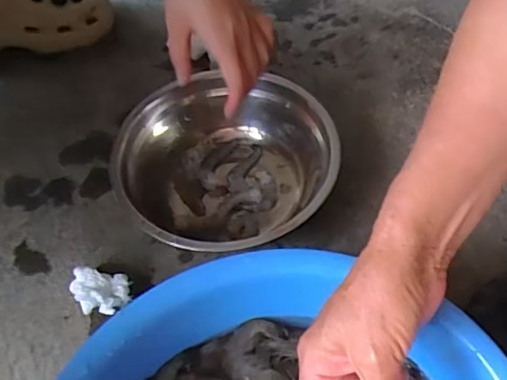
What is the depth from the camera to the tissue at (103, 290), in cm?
49.8
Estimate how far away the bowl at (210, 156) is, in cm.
53.6
